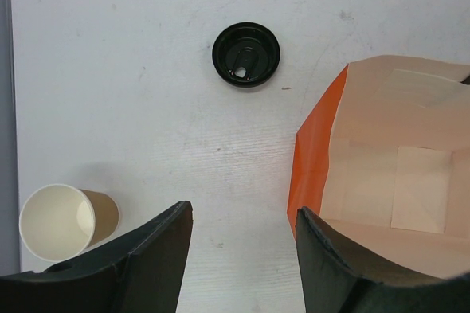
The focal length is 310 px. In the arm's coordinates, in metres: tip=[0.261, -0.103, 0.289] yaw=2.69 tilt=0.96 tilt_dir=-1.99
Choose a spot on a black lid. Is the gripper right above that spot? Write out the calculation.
Black lid: at (247, 48)
Where the gripper would land: (260, 202)
Error right in the picture: about -0.020 m
Error up in the picture: about 0.211 m
Picture right, in the arm's axes = (cos(yaw), sin(yaw)) = (cos(2.69), sin(2.69)) = (-0.900, 0.436)
Picture up, in the arm's axes = (-sin(yaw), cos(yaw)) = (-0.436, -0.900)
Move = error right * picture right + error up * picture up = -0.020 * (-0.900, 0.436) + 0.211 * (-0.436, -0.900) = (-0.074, -0.199) m
Target = tip + move = (0.261, -0.103) + (-0.074, -0.199) = (0.187, -0.302) m
Distance to move = sqrt((-0.074)^2 + (-0.199)^2) = 0.212 m
Lined up (within 0.02 m)? 0.212 >= 0.02, so no
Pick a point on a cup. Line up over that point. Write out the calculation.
Cup: at (64, 218)
Where the gripper would land: (260, 202)
Error right in the picture: about -0.257 m
Error up in the picture: about -0.024 m
Picture right, in the arm's axes = (cos(yaw), sin(yaw)) = (cos(2.69), sin(2.69)) = (-0.900, 0.436)
Picture up, in the arm's axes = (-sin(yaw), cos(yaw)) = (-0.436, -0.900)
Move = error right * picture right + error up * picture up = -0.257 * (-0.900, 0.436) + (-0.024) * (-0.436, -0.900) = (0.242, -0.090) m
Target = tip + move = (0.261, -0.103) + (0.242, -0.090) = (0.503, -0.193) m
Distance to move = sqrt(0.242^2 + (-0.090)^2) = 0.258 m
Already lined up (within 0.02 m)? 0.258 >= 0.02, so no
